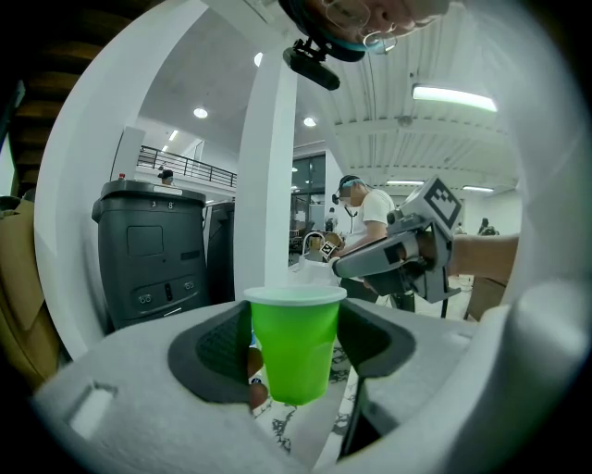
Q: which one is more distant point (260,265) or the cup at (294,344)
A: Point (260,265)
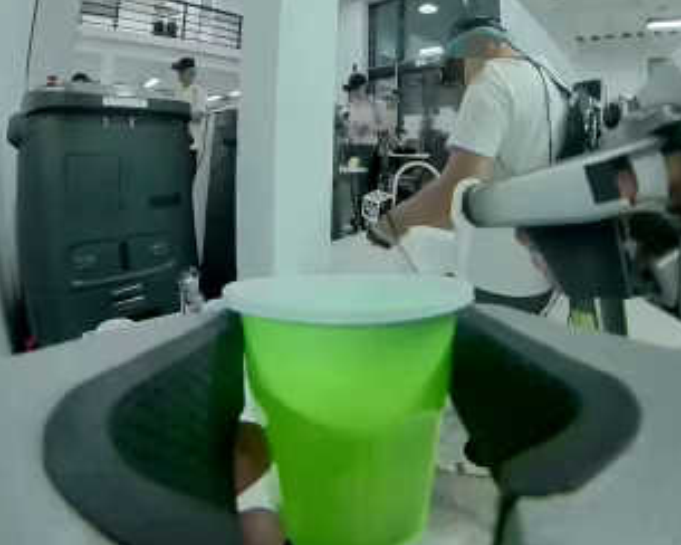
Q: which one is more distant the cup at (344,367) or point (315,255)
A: Point (315,255)
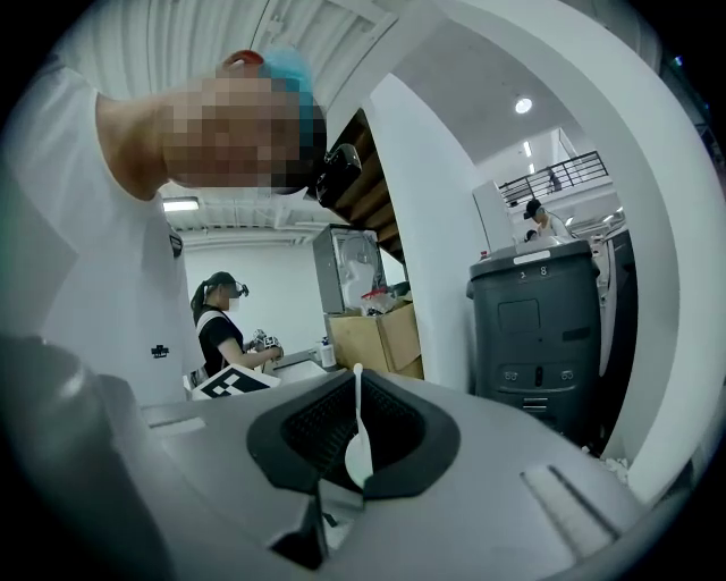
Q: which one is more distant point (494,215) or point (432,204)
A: Point (494,215)
